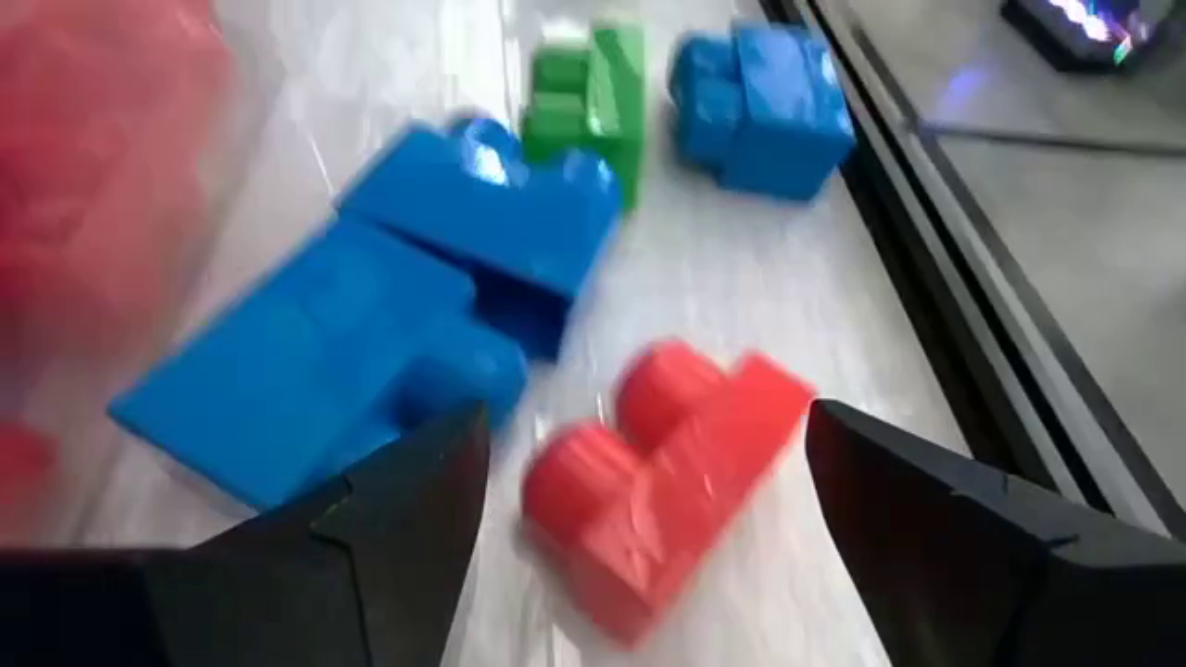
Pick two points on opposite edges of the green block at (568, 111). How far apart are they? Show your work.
Real size: about 3.8 cm
Edge pixels: (527, 108), (643, 119)
Size in the image = sqrt((643 - 527)^2 + (119 - 108)^2) = 117 px
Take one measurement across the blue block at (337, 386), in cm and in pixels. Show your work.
Real size: about 6.7 cm
Edge pixels: (217, 484), (470, 278)
Size in the image = sqrt((470 - 217)^2 + (484 - 278)^2) = 326 px
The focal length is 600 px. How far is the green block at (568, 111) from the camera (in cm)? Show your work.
Depth = focal length * real size / size in the image = 600 * 3.8 / 117 = 19.5 cm
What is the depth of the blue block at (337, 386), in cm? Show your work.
Depth = focal length * real size / size in the image = 600 * 6.7 / 326 = 12.3 cm
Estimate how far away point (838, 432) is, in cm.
9.5
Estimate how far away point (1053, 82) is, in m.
2.283
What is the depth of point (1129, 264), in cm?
170.3
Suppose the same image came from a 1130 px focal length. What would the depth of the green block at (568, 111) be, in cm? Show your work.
Depth = focal length * real size / size in the image = 1130 * 3.8 / 117 = 36.7 cm
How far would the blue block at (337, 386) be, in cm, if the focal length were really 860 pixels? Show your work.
Depth = focal length * real size / size in the image = 860 * 6.7 / 326 = 17.7 cm
